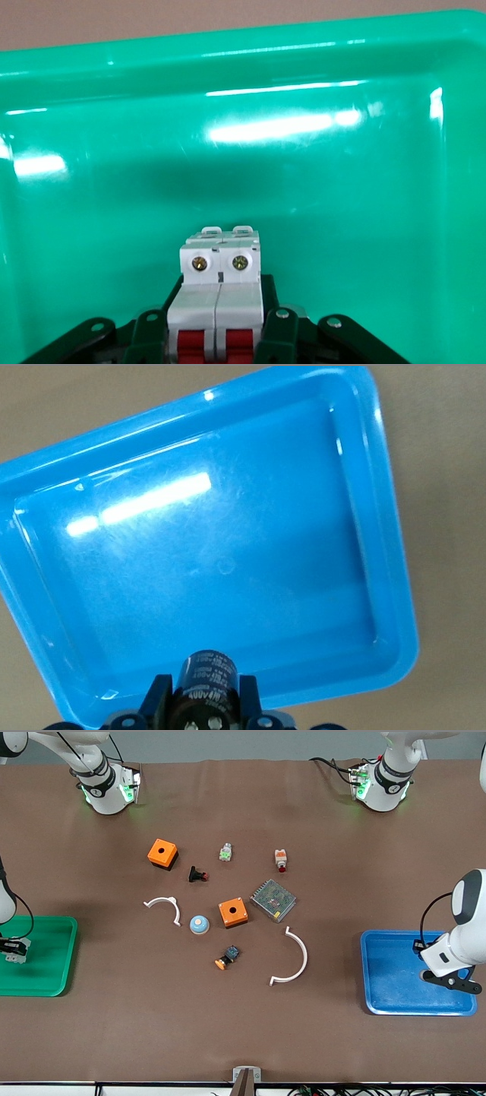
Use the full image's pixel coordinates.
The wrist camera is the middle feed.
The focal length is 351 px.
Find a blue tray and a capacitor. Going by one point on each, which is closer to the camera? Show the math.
Blue tray: pixel (206, 554), depth ≈ 30.5 cm
Capacitor: pixel (206, 678), depth ≈ 15.0 cm
Depths: 15.0 < 30.5
Closer to the camera: capacitor
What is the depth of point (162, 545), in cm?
30.6
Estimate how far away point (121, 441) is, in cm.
25.5
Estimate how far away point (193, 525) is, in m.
0.299
